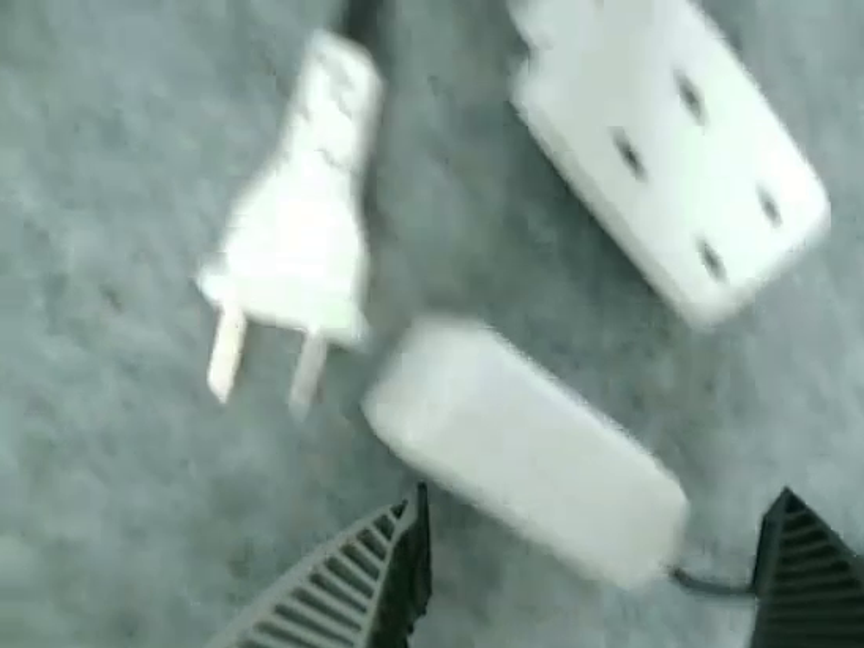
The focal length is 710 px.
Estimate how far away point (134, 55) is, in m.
0.100
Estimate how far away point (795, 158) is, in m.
0.117
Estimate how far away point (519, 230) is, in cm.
12.3
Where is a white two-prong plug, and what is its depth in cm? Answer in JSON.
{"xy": [290, 267], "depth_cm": 10.8}
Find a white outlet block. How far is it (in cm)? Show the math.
Pixel: (645, 111)
Edge pixels: (587, 33), (773, 278)
Span in the image = sqrt((773 - 587)**2 + (278 - 33)**2) = 308 px
Physical span ~ 5.0 cm
Depth = focal length * physical span / span in the image = 710 * 5.0 / 308 = 11.5 cm
